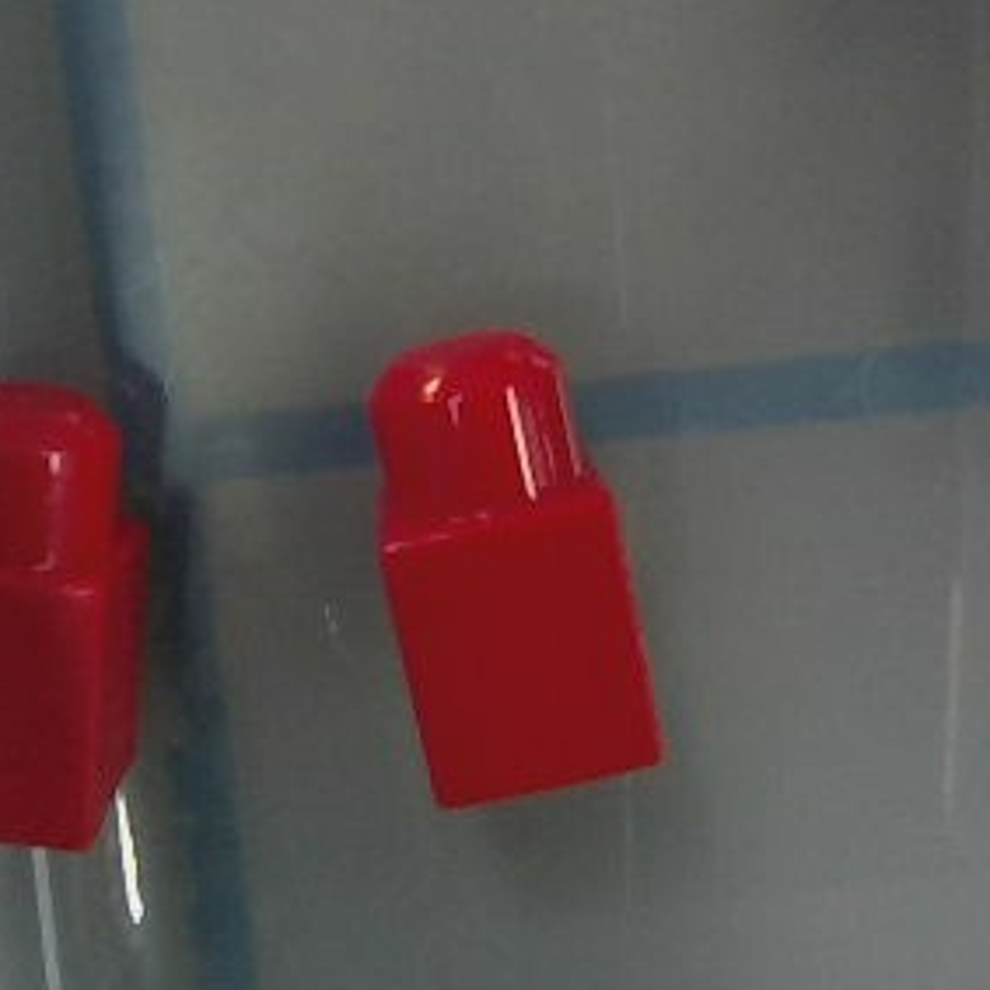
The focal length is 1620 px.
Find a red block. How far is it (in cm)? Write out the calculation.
Location: (515, 585)
Edge pixels: (456, 336), (553, 787)
Span in pixels = √((553 - 456)² + (787 - 336)²) = 461 px
True span ≈ 6.0 cm
Distance from the camera = focal length × true span / span in pixels = 1620 × 6.0 / 461 = 21.1 cm
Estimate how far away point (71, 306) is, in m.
0.233
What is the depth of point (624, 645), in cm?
20.6
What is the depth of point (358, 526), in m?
0.241
